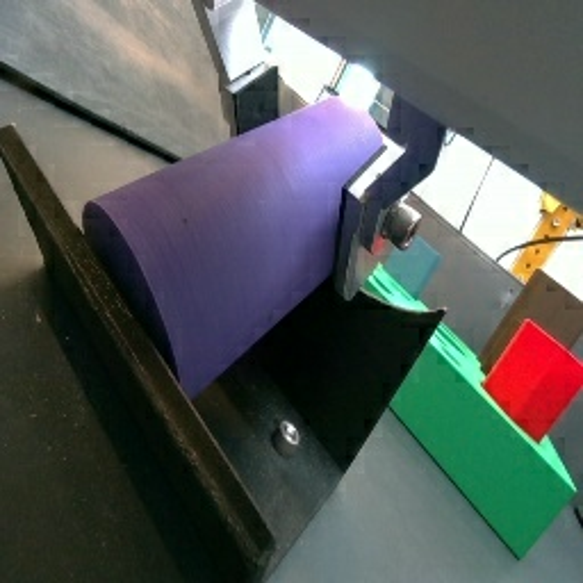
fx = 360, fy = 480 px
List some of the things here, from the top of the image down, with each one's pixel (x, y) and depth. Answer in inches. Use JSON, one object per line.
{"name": "teal block", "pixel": [413, 267], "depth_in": 17.5}
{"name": "brown block", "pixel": [543, 301], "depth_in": 15.0}
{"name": "red block", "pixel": [536, 376], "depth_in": 9.7}

